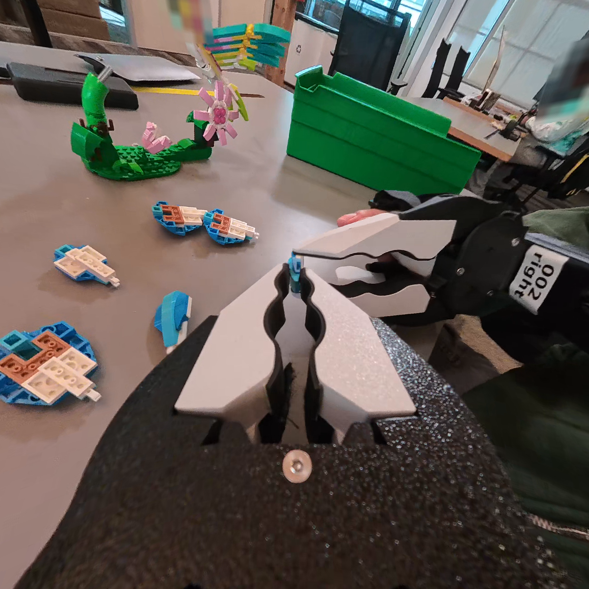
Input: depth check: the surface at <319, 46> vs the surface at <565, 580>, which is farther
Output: The surface at <319, 46>.
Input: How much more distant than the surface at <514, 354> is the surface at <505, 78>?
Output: Approximately 4.39 m.
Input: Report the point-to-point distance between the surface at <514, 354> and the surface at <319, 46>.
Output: Approximately 4.75 m.
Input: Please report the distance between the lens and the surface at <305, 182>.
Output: Approximately 0.37 m.
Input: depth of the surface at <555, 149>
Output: Approximately 2.14 m.
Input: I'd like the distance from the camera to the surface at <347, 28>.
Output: Approximately 1.64 m.
